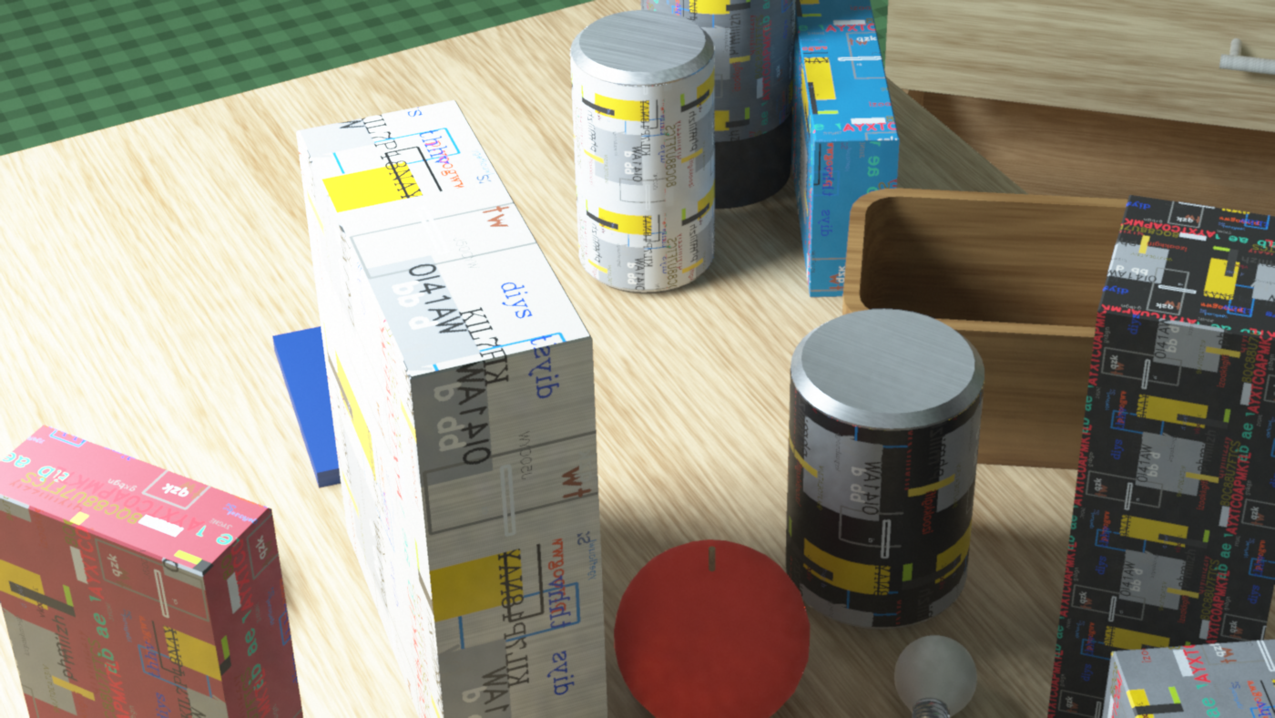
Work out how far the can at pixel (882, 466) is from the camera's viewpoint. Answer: 86.3 centimetres, roughly.
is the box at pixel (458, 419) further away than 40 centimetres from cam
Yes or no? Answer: Yes.
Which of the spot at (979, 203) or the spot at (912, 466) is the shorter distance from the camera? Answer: The spot at (912, 466) is the nearer one.
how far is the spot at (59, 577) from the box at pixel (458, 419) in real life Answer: The distance is about 13.7 centimetres.
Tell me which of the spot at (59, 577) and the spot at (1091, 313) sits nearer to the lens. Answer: The spot at (59, 577) is closest.
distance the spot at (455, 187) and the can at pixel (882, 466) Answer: approx 19.2 centimetres
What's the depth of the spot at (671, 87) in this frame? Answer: Close to 103.6 centimetres.
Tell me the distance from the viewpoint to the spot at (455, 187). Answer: About 81.8 centimetres.
